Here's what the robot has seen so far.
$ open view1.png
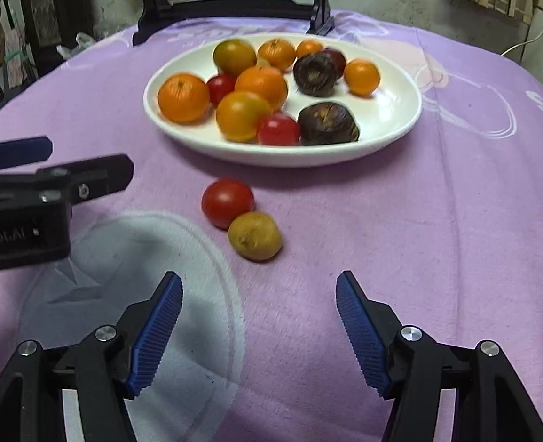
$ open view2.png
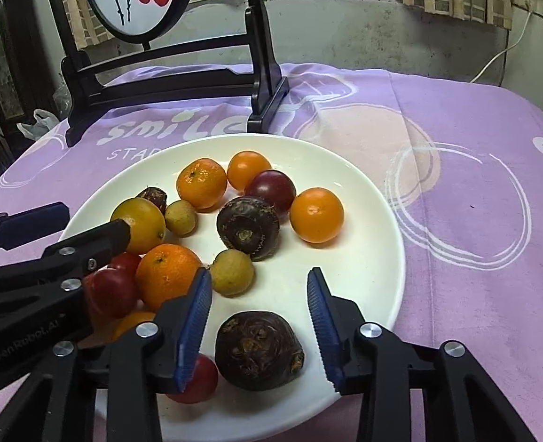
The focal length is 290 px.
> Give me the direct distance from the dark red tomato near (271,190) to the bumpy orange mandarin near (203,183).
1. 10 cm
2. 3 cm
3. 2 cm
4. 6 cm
4. 6 cm
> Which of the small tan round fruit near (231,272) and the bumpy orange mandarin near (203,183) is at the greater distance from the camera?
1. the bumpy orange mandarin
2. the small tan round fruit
1. the bumpy orange mandarin
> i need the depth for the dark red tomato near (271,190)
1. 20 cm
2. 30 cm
1. 20 cm
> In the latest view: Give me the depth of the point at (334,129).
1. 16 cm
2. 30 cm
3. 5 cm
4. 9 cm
2. 30 cm
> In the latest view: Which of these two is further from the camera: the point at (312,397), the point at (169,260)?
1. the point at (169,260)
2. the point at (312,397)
1. the point at (169,260)
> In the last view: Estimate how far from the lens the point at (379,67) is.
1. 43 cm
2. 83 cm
2. 83 cm
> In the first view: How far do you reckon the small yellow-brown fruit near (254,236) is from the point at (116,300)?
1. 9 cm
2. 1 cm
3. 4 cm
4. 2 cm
1. 9 cm
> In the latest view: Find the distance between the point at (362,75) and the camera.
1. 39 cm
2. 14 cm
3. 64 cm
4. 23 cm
1. 39 cm
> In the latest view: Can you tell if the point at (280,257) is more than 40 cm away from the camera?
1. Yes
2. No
2. No
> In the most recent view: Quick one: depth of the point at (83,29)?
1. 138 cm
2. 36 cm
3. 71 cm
3. 71 cm
